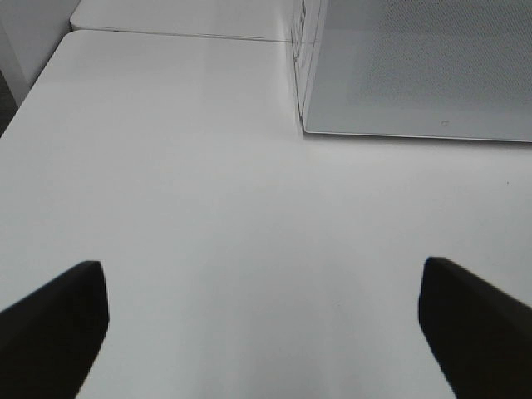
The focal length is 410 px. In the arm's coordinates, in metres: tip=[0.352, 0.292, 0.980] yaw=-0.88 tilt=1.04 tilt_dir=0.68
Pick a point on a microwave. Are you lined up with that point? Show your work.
Microwave: pixel (416, 67)
Going straight down, the gripper lands: below the picture
Offset right in the picture ≈ 0.167 m
Offset up in the picture ≈ 0.316 m
Picture right, in the arm's axes = (cos(yaw), sin(yaw)) = (cos(-0.88), sin(-0.88)) = (0.637, -0.771)
Picture up, in the arm's axes = (-sin(yaw), cos(yaw)) = (0.771, 0.637)
Move = offset right × picture right + offset up × picture up = 0.167 × (0.637, -0.771) + 0.316 × (0.771, 0.637) = (0.350, 0.073) m
New position = tip + move = (0.352, 0.292) + (0.350, 0.073) = (0.702, 0.365) m
Length of the move = √(0.350² + 0.073²) = 0.358 m
Lined up (within 0.02 m)? 0.358 ≥ 0.02, so no
